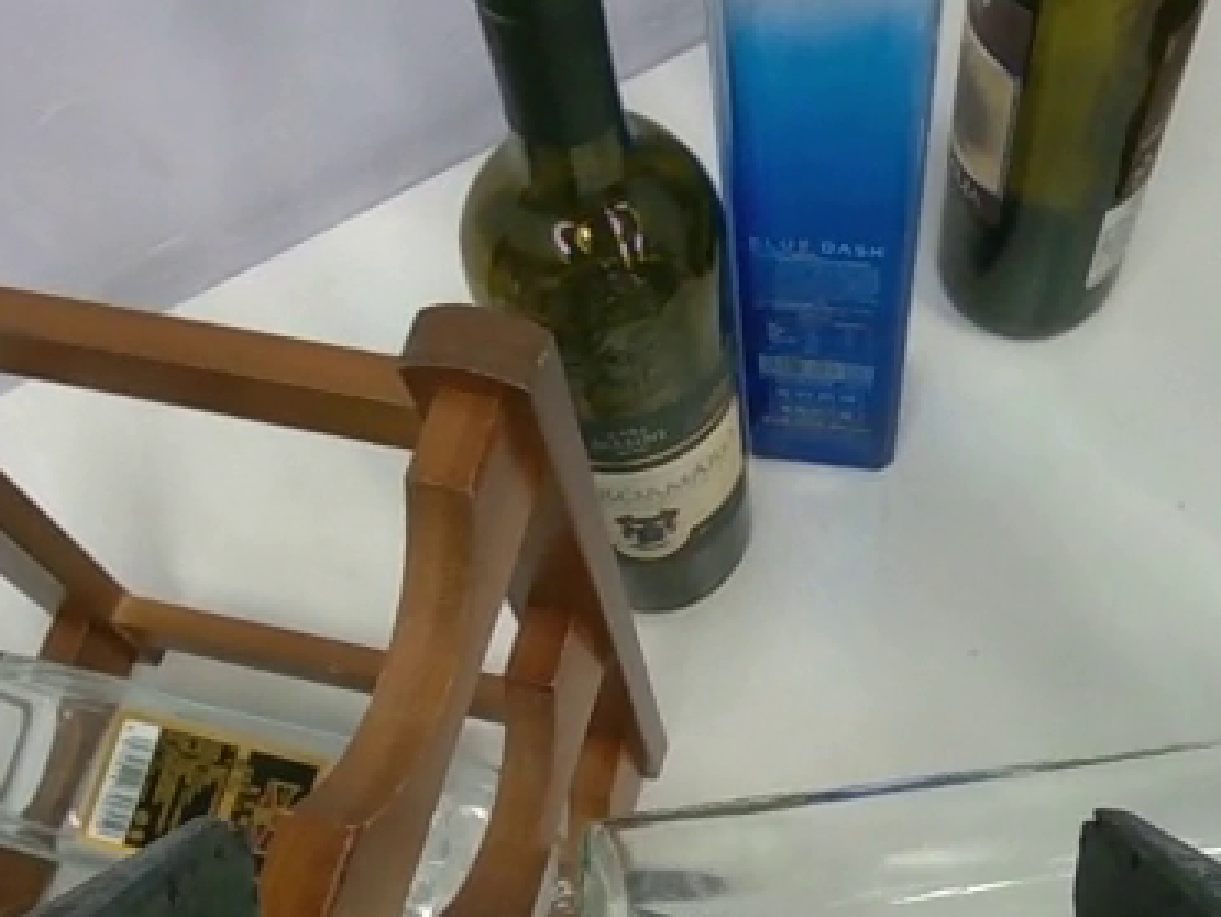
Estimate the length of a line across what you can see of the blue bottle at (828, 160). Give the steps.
Physical span ~ 5.8 cm
Opposite edges: (721, 149), (922, 170)
Span in the image = sqrt((922 - 721)**2 + (170 - 149)**2) = 202 px
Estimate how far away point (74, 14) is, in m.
0.514
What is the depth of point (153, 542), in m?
0.582
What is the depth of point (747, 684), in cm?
54.0
